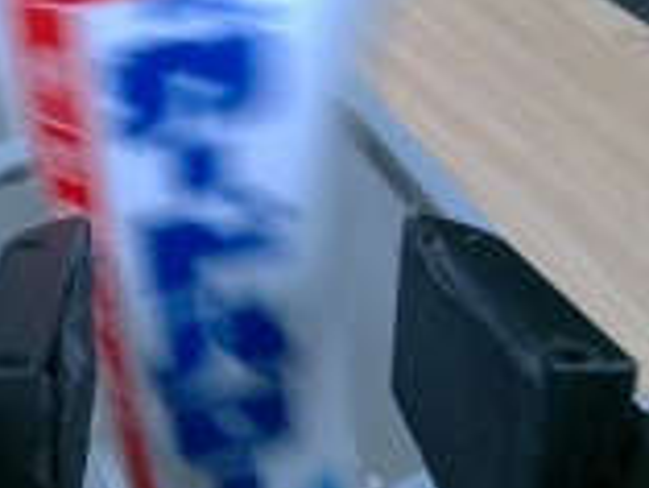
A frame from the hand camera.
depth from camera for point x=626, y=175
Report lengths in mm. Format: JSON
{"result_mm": 332}

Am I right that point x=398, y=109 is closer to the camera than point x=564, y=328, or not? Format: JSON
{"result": false}

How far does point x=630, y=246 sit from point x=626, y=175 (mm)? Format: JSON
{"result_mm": 32}

